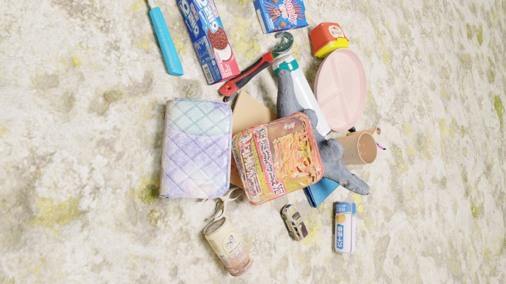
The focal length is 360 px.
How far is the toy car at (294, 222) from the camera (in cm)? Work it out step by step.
Edges: (286, 205), (301, 239)
Actual size across the view ≈ 9.2 cm
Size in pixels = √((301 − 286)² + (239 − 205)²) = 37 px
Distance = focal length × actual size / size in pixels = 360 × 9.2 / 37 = 89.5 cm
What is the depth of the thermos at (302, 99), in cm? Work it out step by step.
Edges: (279, 56), (325, 136)
Actual size across the view ≈ 23.5 cm
Size in pixels = √((325 − 279)² + (136 − 56)²) = 92 px
Distance = focal length × actual size / size in pixels = 360 × 23.5 / 92 = 92.0 cm
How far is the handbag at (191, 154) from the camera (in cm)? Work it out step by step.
Edges: (195, 99), (195, 198)
Actual size across the view ≈ 19.4 cm
Size in pixels = 198 − 99 = 99 px
Distance = focal length × actual size / size in pixels = 360 × 19.4 / 99 = 70.5 cm
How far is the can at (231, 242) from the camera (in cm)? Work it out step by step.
Edges: (211, 221), (245, 273)
Actual size across the view ≈ 12.7 cm
Size in pixels = √((245 − 211)² + (273 − 221)²) = 62 px
Distance = focal length × actual size / size in pixels = 360 × 12.7 / 62 = 73.7 cm
